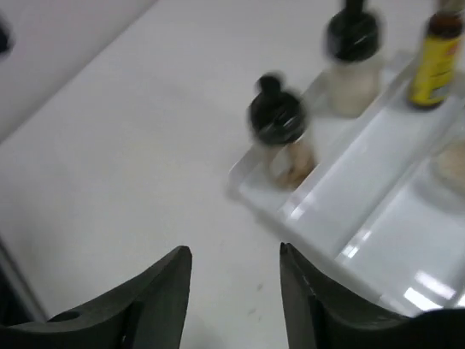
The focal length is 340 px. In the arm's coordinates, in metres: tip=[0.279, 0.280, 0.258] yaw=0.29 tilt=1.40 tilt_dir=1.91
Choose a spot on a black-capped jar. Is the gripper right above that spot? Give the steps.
Black-capped jar: pixel (278, 119)
Going straight down, the gripper lands at: (301, 335)
Offset right in the image ≈ 0.010 m, after correcting for the viewing angle (in raw pixels, the point is left of the landing spot)
Offset up in the image ≈ 0.169 m
Image right, in the arm's axes = (cos(yaw), sin(yaw)) = (cos(0.29), sin(0.29)) = (0.958, 0.286)
Image up, in the arm's axes = (-sin(yaw), cos(yaw)) = (-0.286, 0.958)
Move = offset right · image right + offset up · image up = 0.010 · (0.958, 0.286) + 0.169 · (-0.286, 0.958) = (-0.039, 0.165) m
New position = tip + move = (0.279, 0.280) + (-0.039, 0.165) = (0.240, 0.445) m
Length of the move = √((-0.039)² + 0.165²) = 0.170 m
Lined up (within 0.02 m)? 0.170 ≥ 0.02, so no
